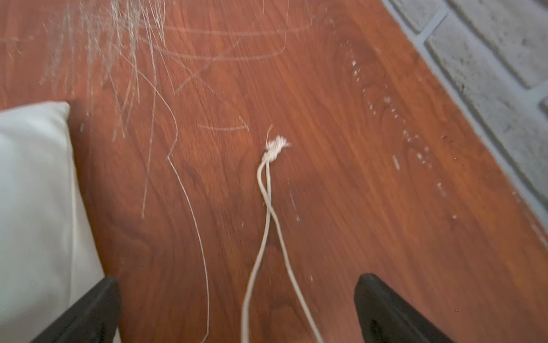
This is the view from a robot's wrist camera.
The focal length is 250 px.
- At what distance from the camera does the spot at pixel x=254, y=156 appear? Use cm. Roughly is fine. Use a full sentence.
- From where the picture was taken, the spot at pixel x=254, y=156 is about 20 centimeters away.
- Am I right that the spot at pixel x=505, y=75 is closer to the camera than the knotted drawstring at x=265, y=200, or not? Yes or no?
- No.
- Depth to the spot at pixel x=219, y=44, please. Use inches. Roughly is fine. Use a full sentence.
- From the lens, the spot at pixel x=219, y=44 is about 9 inches away.
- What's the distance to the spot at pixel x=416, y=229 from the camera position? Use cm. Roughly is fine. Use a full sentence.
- The camera sees the spot at pixel x=416, y=229 at a depth of 20 centimeters.
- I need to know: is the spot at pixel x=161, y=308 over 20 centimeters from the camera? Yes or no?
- No.
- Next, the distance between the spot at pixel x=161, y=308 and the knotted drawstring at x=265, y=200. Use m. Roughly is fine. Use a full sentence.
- In the real scene, the spot at pixel x=161, y=308 and the knotted drawstring at x=265, y=200 are separated by 0.09 meters, point to point.
